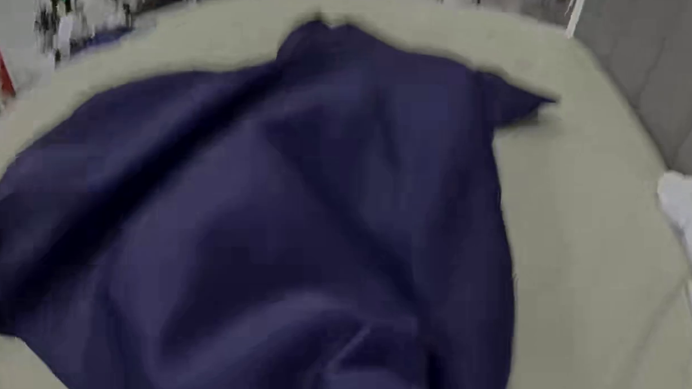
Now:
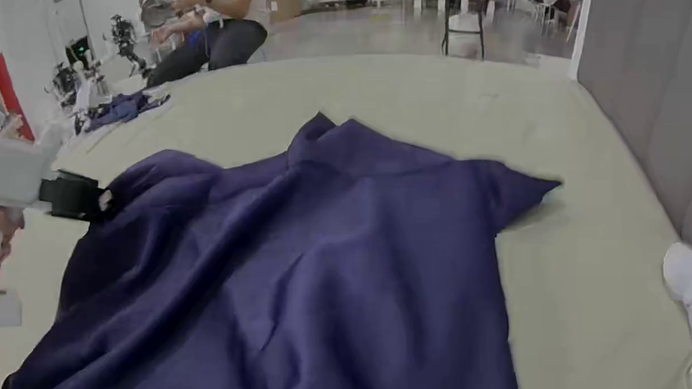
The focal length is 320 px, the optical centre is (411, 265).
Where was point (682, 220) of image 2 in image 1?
[675, 157]
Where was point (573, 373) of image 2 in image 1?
[573, 269]
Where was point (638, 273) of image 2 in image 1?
[632, 194]
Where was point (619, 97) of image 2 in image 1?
[615, 49]
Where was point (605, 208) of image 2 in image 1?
[598, 135]
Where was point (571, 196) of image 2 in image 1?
[567, 116]
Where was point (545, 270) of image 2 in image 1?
[540, 173]
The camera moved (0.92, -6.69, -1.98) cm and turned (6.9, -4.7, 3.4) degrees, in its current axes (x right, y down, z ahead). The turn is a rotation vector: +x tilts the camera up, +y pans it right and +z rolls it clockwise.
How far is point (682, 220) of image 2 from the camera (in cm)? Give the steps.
In image 1: (675, 157)
Lens distortion: too large to triangulate
Depth ~ 33.0 cm
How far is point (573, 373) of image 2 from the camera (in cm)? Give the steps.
In image 1: (573, 269)
Lens distortion: too large to triangulate
Depth ~ 23.2 cm
